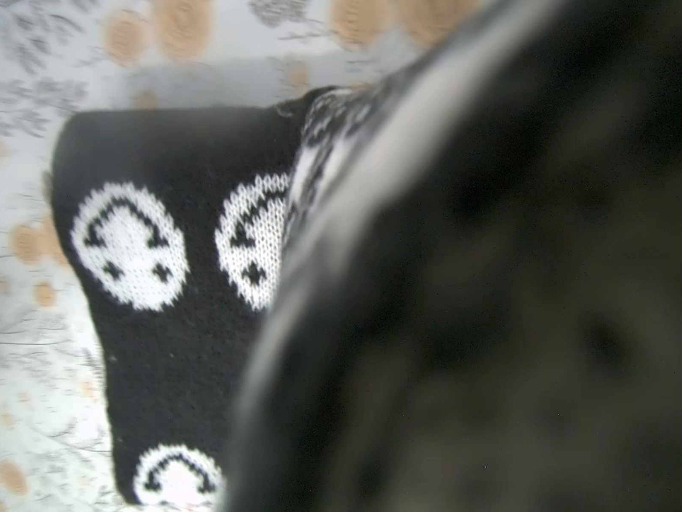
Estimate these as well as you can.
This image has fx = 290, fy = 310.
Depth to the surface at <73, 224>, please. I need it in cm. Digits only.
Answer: 16.9
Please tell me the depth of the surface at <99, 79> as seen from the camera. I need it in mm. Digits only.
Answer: 191
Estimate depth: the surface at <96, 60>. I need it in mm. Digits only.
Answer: 189
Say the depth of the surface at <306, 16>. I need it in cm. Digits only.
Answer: 15.3
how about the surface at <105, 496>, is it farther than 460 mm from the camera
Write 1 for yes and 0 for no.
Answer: 0
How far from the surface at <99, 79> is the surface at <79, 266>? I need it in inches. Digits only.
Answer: 4.4
